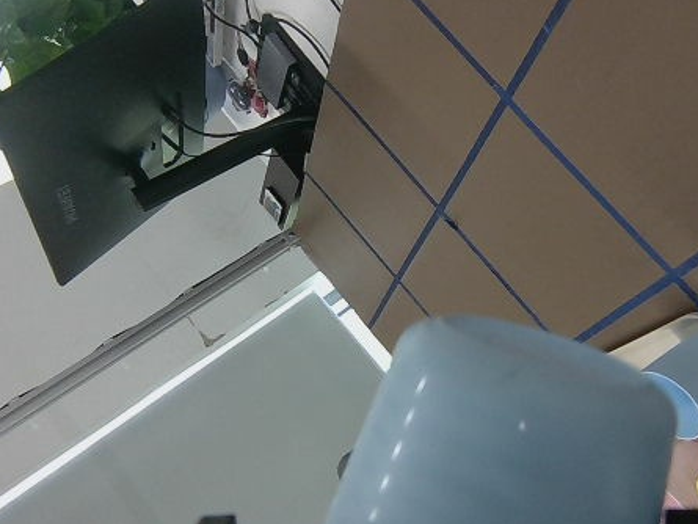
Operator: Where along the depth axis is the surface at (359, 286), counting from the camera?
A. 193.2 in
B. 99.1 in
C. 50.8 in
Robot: C
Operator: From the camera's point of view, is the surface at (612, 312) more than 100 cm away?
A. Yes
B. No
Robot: B
